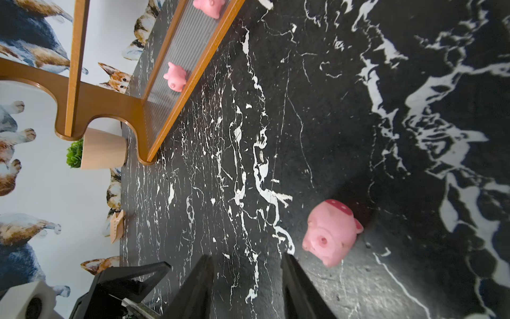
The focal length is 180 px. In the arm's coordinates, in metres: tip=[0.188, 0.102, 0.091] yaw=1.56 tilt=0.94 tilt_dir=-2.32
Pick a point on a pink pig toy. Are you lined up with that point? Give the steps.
Pink pig toy: pixel (333, 230)
Going straight down, the gripper lands at: (302, 240)
Offset right in the picture ≈ 0.024 m
Offset up in the picture ≈ 0.012 m
Picture right, in the arm's axes = (cos(yaw), sin(yaw)) = (cos(1.56), sin(1.56)) = (0.011, 1.000)
Picture up, in the arm's axes = (-sin(yaw), cos(yaw)) = (-1.000, 0.011)
Move = offset right * picture right + offset up * picture up = 0.024 * (0.011, 1.000) + 0.012 * (-1.000, 0.011) = (-0.012, 0.024) m
Target = tip + move = (0.188, 0.102) + (-0.012, 0.024) = (0.176, 0.126) m
Length of the move = sqrt((-0.012)^2 + 0.024^2) = 0.027 m
Lined up (within 0.02 m)? 0.027 >= 0.02, so no
